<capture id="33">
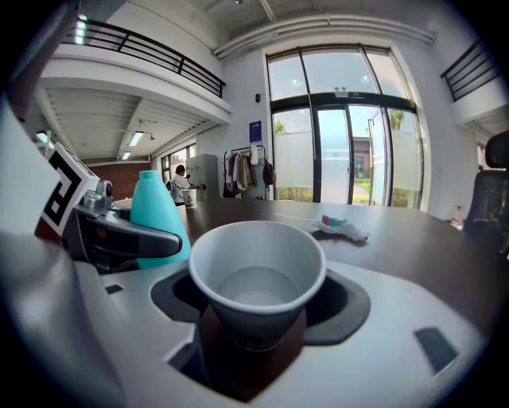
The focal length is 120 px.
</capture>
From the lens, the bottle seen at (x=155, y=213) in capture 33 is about 0.11 m away.
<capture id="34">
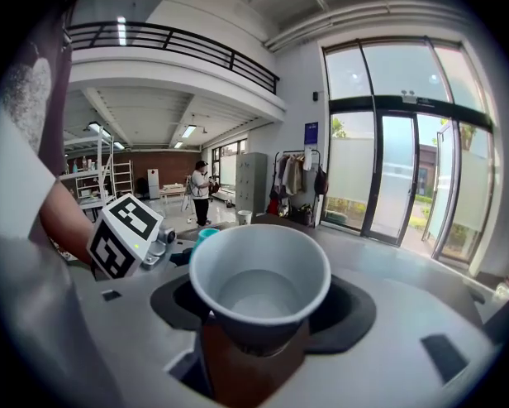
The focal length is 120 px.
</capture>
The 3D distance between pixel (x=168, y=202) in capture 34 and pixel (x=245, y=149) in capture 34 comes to 4.15 m.
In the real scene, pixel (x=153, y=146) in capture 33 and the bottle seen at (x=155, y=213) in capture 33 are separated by 6.26 m, point to point.
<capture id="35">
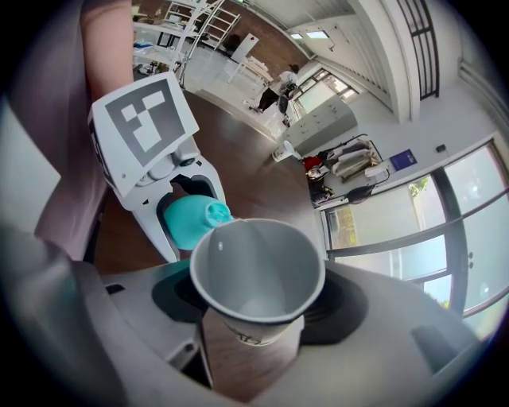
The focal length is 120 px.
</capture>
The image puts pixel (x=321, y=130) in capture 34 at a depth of 1.99 m.
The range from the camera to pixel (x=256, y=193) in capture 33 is 2.64 m.
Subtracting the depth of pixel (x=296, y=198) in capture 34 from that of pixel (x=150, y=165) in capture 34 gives 2.64 m.
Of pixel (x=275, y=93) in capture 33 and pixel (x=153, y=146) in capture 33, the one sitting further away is pixel (x=153, y=146) in capture 33.
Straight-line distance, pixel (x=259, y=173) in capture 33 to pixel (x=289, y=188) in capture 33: 0.76 m.
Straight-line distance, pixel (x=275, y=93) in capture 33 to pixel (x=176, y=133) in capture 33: 3.36 m.
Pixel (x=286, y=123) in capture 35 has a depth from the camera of 3.81 m.
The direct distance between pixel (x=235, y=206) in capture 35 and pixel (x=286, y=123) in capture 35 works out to 4.56 m.
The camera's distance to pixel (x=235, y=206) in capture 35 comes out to 0.35 m.
